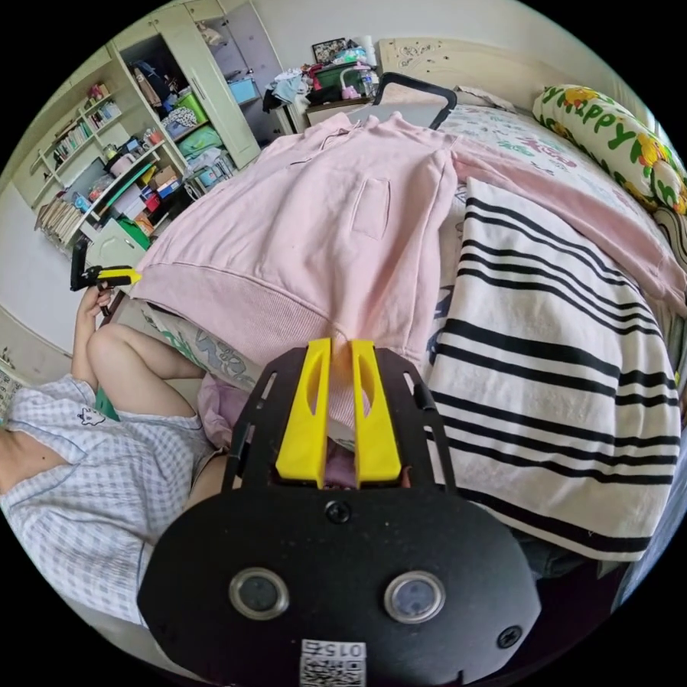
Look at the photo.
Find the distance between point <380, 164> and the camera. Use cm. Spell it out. Thirty centimetres.
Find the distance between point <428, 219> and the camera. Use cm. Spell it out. Nineteen centimetres.
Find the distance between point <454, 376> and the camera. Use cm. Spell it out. Seventeen centimetres.
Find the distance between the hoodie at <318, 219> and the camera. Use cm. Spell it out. Twenty-four centimetres.
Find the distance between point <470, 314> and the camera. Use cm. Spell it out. Seventeen centimetres.
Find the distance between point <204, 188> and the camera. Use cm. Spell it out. One hundred sixty-four centimetres.
